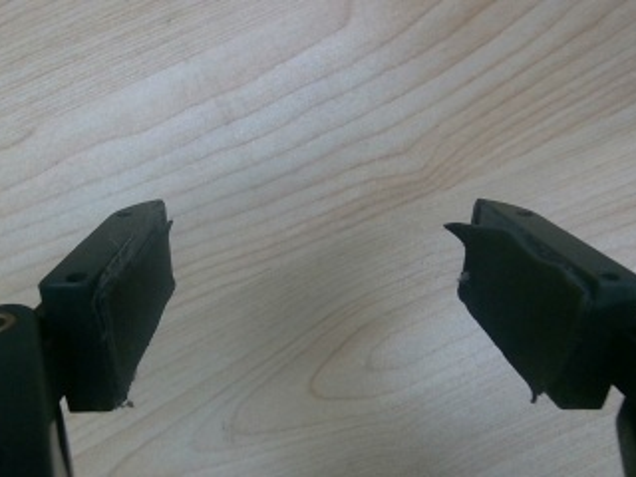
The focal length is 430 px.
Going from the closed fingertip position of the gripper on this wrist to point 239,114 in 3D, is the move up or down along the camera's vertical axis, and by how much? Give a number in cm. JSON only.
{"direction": "up", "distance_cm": 4.2}

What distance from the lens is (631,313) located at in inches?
2.92

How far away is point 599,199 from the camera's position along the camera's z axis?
0.160 m

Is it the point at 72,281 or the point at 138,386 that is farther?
the point at 138,386

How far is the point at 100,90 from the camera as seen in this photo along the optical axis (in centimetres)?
15.9

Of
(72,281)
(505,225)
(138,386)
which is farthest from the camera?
(138,386)

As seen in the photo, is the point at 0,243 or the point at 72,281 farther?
the point at 0,243

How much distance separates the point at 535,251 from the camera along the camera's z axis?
0.280 feet

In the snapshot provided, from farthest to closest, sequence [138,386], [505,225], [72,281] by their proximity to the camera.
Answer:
[138,386]
[505,225]
[72,281]

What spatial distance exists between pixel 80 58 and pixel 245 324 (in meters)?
0.121

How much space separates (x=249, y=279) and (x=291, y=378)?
0.123ft

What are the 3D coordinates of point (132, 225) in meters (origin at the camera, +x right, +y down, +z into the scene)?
(-0.040, -0.003, 0.091)

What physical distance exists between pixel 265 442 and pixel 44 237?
0.356 feet

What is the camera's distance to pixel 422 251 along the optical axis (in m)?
0.155

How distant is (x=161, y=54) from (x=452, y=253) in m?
0.131

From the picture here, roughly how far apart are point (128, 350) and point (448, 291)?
110 millimetres

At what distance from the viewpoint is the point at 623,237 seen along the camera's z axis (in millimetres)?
158

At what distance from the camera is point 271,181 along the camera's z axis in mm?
157

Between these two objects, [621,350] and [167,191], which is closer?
[621,350]

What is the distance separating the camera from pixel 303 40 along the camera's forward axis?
0.164 meters

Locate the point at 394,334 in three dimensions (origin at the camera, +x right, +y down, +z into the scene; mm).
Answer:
(26, 33, 151)

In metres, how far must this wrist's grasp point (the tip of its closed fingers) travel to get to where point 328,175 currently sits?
0.054

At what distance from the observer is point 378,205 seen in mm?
157

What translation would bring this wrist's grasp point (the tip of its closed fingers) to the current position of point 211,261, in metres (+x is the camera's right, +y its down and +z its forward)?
(-0.035, 0.013, 0.045)

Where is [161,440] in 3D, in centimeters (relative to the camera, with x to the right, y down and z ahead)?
(-5.4, 7.0, 14.5)

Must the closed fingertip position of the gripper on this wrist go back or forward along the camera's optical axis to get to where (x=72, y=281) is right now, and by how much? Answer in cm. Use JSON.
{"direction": "back", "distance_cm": 3.8}
